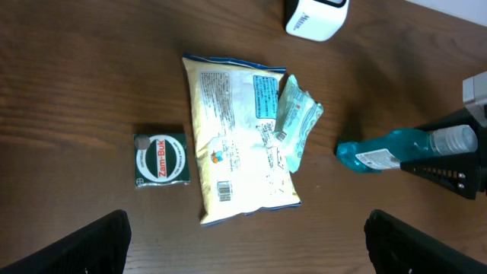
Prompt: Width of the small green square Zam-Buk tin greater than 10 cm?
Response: nope

